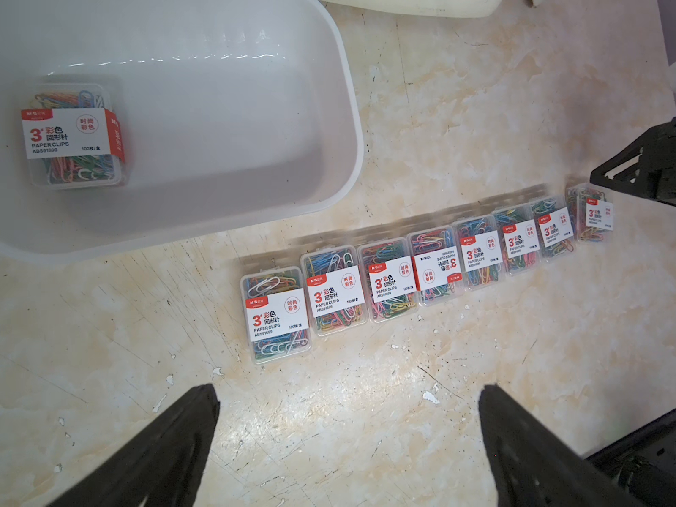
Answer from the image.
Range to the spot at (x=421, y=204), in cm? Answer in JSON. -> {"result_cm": 29.8}
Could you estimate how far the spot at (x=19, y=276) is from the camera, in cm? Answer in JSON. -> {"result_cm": 21.0}
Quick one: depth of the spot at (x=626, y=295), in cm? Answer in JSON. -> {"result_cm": 37.2}
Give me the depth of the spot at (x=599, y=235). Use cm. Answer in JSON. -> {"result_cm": 35.3}
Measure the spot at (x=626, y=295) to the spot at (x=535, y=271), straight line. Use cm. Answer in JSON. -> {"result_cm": 15.7}
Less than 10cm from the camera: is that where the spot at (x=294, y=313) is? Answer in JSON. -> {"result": false}
